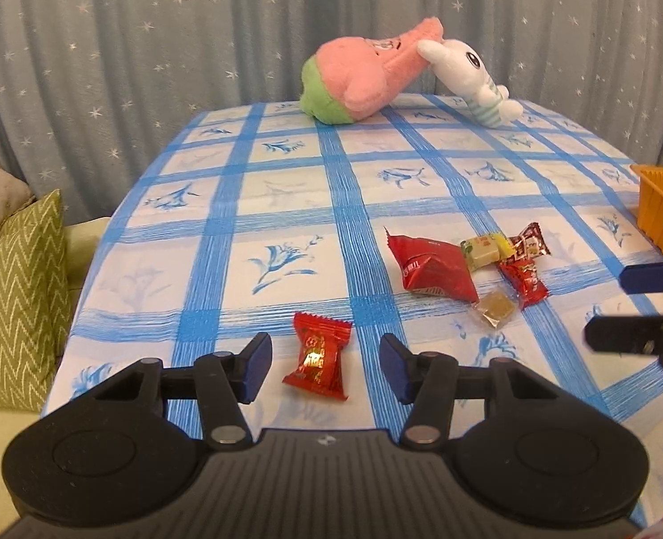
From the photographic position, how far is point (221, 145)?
1.358 feet

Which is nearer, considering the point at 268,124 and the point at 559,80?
the point at 268,124

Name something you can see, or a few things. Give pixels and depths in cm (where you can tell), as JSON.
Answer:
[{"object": "yellow-green wrapped sweet", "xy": [486, 249], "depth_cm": 22.1}, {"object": "clear-wrapped brown cube", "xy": [495, 309]}, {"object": "larger red packet", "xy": [428, 267], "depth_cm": 18.9}, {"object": "small red candy", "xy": [318, 356], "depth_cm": 16.2}, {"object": "blue-checked tablecloth", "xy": [228, 253], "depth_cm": 24.8}]

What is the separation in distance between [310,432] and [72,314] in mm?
793

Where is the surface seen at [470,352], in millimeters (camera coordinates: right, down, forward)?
(81, 49, 177)

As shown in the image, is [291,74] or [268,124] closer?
[268,124]

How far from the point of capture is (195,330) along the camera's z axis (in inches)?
7.68

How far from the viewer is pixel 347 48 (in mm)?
385

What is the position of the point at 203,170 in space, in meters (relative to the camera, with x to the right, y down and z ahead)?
(-0.149, -0.114, 0.355)

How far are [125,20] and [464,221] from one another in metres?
0.73

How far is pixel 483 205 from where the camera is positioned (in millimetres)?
285

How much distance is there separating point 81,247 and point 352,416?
29.50 inches

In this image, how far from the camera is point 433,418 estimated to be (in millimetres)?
67

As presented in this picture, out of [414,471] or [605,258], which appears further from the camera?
[605,258]

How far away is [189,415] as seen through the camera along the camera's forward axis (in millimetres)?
150

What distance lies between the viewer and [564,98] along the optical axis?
64.5 cm

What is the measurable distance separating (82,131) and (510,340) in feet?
2.88

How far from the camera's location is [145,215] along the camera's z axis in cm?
29.3
